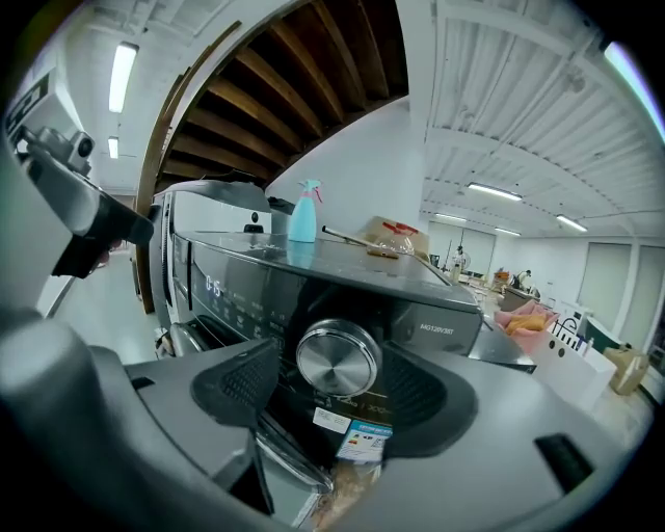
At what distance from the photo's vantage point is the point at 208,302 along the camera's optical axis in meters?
0.187

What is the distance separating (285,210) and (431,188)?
4.356 meters

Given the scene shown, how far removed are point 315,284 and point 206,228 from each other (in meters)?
0.678

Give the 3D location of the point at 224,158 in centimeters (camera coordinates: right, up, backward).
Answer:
(-107.2, 103.7, -119.5)

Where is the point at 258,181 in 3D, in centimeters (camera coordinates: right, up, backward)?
(-97.7, 106.6, -179.6)

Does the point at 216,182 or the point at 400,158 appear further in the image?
the point at 400,158

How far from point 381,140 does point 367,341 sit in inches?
75.70

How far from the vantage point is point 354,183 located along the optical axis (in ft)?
5.037

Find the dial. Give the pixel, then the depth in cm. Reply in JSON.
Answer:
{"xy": [338, 357], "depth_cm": 9.3}

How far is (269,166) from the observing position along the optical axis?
169.1 centimetres

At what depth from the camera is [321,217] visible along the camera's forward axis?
1.696 meters

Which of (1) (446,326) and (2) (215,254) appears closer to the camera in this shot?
(1) (446,326)

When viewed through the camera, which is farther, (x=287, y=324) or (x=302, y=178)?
(x=302, y=178)

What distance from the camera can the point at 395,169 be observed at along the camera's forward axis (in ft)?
4.675

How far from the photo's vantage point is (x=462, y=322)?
3.30 inches

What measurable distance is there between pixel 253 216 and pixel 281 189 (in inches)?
51.06

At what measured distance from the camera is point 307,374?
0.099 meters

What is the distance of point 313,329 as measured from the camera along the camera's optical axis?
98 mm
